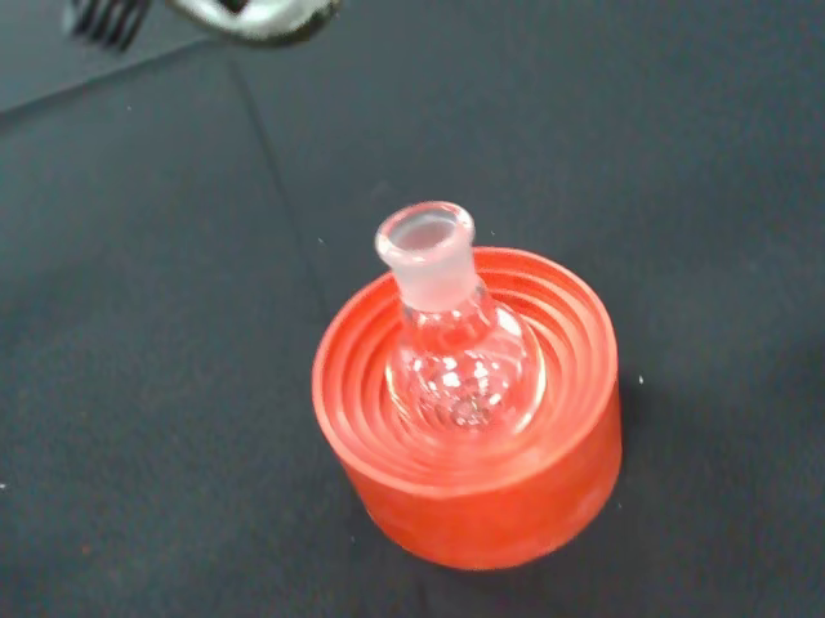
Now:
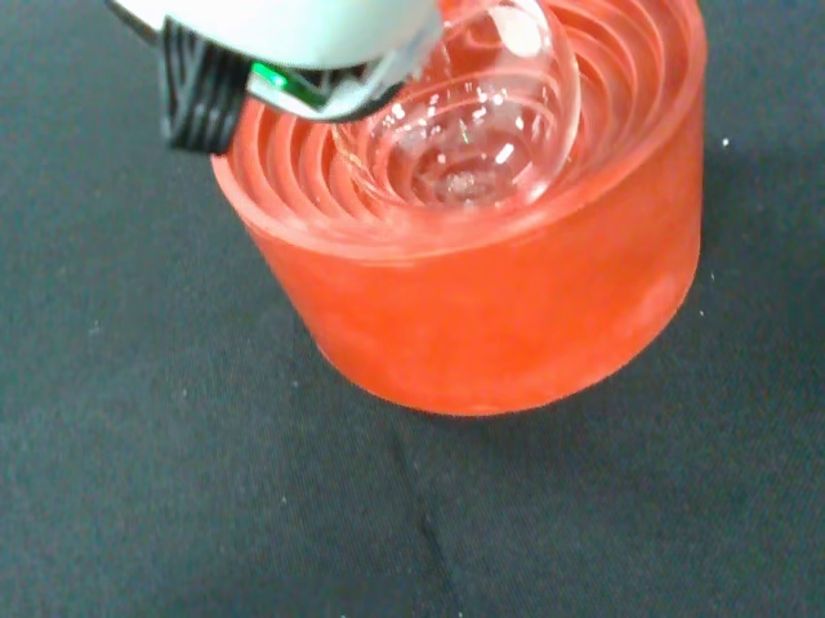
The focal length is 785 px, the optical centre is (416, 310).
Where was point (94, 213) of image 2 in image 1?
[198, 391]
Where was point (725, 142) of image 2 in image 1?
[640, 380]
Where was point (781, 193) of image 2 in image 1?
[675, 420]
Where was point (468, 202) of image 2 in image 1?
[472, 435]
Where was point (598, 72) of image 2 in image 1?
[555, 350]
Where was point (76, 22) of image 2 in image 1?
[167, 216]
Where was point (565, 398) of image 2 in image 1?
[532, 562]
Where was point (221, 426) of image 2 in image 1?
[302, 569]
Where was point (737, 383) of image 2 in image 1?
[639, 557]
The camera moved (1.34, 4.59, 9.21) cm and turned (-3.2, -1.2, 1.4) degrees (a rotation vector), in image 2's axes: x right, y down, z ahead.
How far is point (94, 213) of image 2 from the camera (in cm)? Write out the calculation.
Match in image 1: (198, 391)
Lens distortion: small
Without the rotation = (198, 391) rotated by (3.2, 1.2, -1.4) degrees = (218, 352)
Shift in y = 352 - 213 = 139 px
Pixels from centre = 352 - 310 = 42 px
Depth = (focal length × move down - pixels from centre × move ahead) / shift = (785 × 4.59 - 42 × 9.21) / 139 = (3603.15 - 386.82) / 139 = 3216.33 / 139 = 23.1 cm
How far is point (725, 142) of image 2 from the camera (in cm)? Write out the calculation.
Match in image 1: (640, 380)
Lens distortion: small
Without the rotation = (640, 380) rotated by (3.2, 1.2, -1.4) degrees = (658, 331)
Shift in y = 331 - 142 = 189 px
Pixels from centre = 331 - 310 = 21 px
Depth = (focal length × move down - pixels from centre × move ahead) / shift = (785 × 4.59 - 21 × 9.21) / 189 = (3603.15 - 193.41) / 189 = 3409.74 / 189 = 18.0 cm
